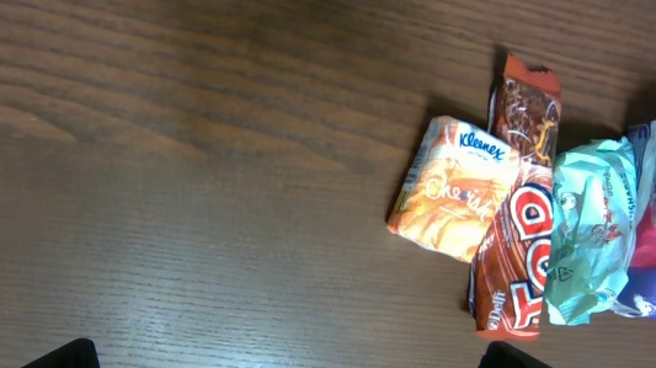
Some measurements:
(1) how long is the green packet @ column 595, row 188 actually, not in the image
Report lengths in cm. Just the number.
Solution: 11.2
